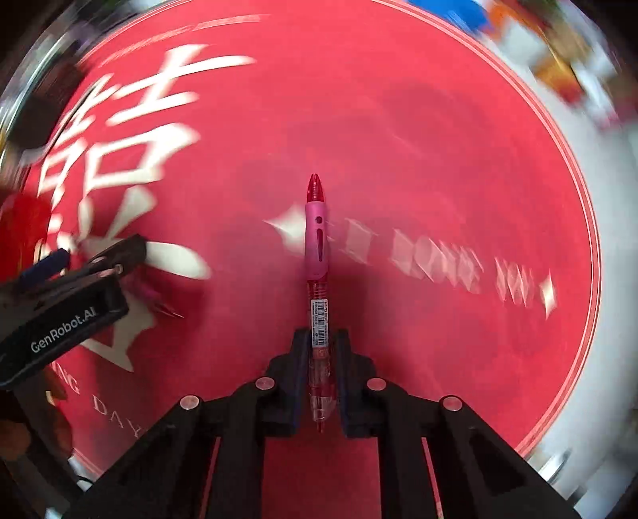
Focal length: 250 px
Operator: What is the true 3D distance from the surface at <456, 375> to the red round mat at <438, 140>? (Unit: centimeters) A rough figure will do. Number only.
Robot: 15
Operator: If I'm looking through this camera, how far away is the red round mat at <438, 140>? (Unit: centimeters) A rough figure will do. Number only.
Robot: 13
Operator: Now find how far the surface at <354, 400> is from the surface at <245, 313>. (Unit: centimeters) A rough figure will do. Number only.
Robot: 8
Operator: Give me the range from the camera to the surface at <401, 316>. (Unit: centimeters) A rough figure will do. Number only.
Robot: 13
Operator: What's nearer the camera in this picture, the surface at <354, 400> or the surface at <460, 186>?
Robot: surface at <354, 400>
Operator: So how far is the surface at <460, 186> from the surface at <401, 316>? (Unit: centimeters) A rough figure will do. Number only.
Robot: 9
